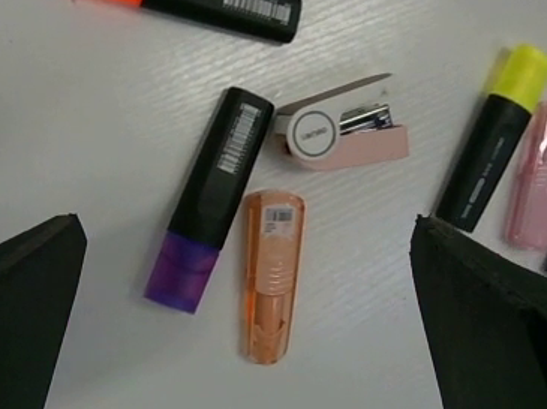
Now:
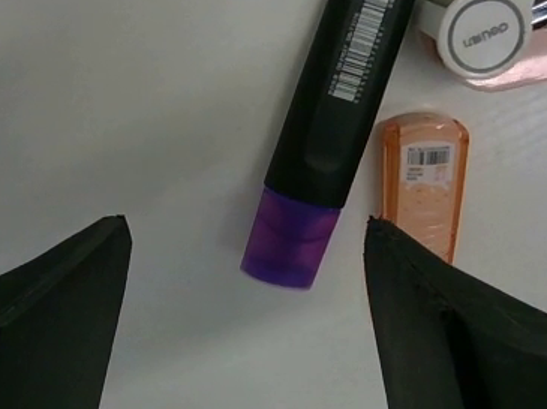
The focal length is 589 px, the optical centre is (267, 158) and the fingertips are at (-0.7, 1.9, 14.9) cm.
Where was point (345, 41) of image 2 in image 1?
[229, 133]
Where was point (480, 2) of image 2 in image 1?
[311, 114]
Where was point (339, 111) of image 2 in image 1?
[223, 177]
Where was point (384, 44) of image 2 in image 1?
[253, 138]
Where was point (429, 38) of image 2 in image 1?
[281, 135]
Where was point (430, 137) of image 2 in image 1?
[281, 201]
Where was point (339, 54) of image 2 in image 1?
[225, 141]
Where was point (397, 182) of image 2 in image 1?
[258, 233]
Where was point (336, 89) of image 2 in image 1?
[222, 164]
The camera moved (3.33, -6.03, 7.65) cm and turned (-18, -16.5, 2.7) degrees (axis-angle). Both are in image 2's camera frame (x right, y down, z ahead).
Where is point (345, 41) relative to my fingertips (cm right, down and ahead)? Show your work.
Same point in image 1: (229, 133)
Lens distortion: small
With the camera's turn undone = (229, 133) rotated by (18, 16.5, -2.7) degrees = (400, -68)
Disparity in y = -68 - 41 = -109 px
Pixels from centre = -68 - 158 = -226 px
Depth = (focal length * move down - pixels from centre * move ahead) / disparity = (589 * (-6.03) - (-226) * 7.65) / (-109) = (-3551.67 - (-1728.9)) / (-109) = -1822.77 / (-109) = 16.7 cm
Right of the camera = (x - centre x) * depth / focal length = (345 - 267) * 16.7 / 589 = 2.2 cm
Down from the camera = (y - centre y) * depth / focal length = (41 - 158) * 16.7 / 589 = -3.3 cm
Offset = (right, down, depth) - fingertips = (2.2, -3.3, 16.7) - (-0.7, 1.9, 14.9) = (2.9, -5.2, 1.8) cm
If I closed now, would that point be between the fingertips? no
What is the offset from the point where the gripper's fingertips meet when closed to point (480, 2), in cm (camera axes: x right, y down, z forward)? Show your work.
Same point in image 1: (311, 114)
Lens distortion: small
With the camera's turn undone = (311, 114) rotated by (18, 16.5, -2.7) degrees = (496, -102)
Disparity in y = -102 - 2 = -104 px
Pixels from centre = -102 - 158 = -260 px
Depth = (focal length * move down - pixels from centre * move ahead) / disparity = (589 * (-6.03) - (-260) * 7.65) / (-104) = (-3551.67 - (-1989)) / (-104) = -1562.67 / (-104) = 15.0 cm
Right of the camera = (x - centre x) * depth / focal length = (480 - 267) * 15.0 / 589 = 5.4 cm
Down from the camera = (y - centre y) * depth / focal length = (2 - 158) * 15.0 / 589 = -4.0 cm
Offset = (right, down, depth) - fingertips = (5.4, -4.0, 15.0) - (-0.7, 1.9, 14.9) = (6.1, -5.9, 0.1) cm
If I closed now, would that point be between the fingertips? no
